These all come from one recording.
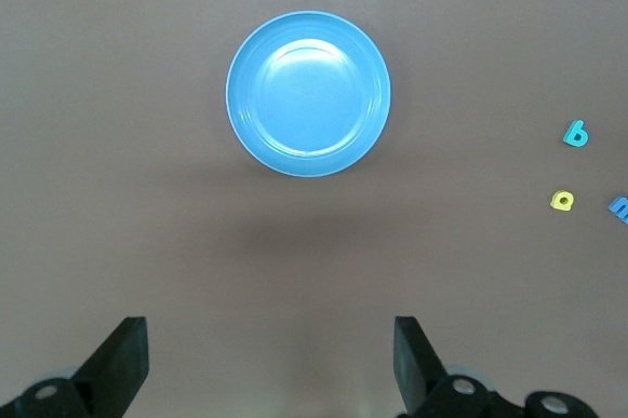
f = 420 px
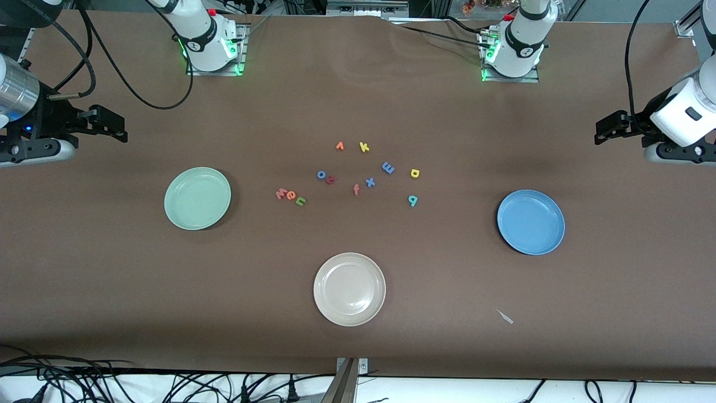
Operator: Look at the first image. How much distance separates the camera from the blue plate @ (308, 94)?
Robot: The z-distance from the camera to the blue plate @ (308, 94) is 52.0cm.
